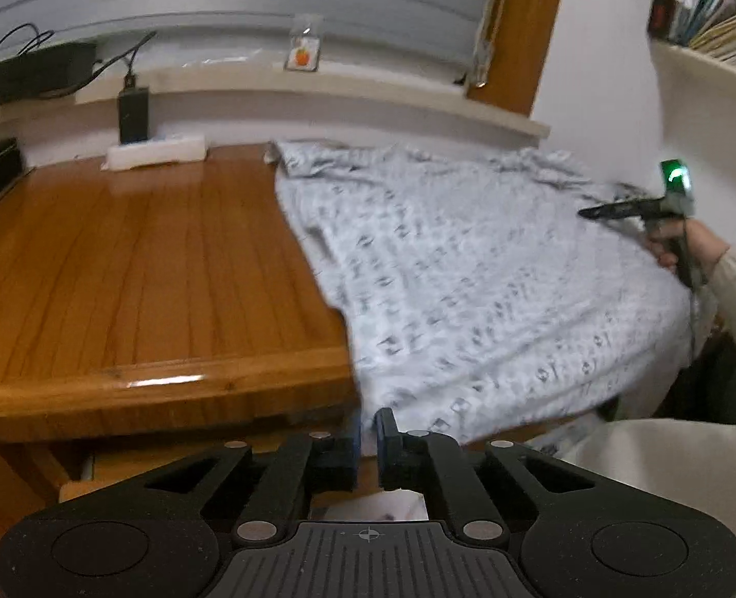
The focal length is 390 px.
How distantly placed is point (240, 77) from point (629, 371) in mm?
551

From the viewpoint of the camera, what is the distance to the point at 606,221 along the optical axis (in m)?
0.527

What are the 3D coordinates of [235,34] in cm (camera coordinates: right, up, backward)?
(-19.6, 40.0, -45.8)

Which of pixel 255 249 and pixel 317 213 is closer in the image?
pixel 255 249

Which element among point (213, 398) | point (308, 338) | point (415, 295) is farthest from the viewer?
point (415, 295)

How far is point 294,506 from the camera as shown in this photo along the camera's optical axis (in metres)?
0.066

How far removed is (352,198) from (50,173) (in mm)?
403

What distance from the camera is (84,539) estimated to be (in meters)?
0.044

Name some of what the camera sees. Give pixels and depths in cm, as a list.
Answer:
- wooden bench (129, 281): 21.7 cm

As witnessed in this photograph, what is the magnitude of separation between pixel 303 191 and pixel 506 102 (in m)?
0.471

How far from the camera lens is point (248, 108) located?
484 millimetres

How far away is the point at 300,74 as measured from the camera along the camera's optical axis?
444 mm

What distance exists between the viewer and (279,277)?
0.812 ft

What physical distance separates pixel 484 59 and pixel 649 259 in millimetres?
448

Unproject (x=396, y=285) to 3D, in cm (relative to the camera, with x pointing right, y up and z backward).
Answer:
(1.8, 0.8, -24.8)

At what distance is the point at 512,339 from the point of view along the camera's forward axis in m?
0.233

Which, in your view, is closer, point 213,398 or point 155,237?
point 213,398

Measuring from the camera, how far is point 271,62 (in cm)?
47.2
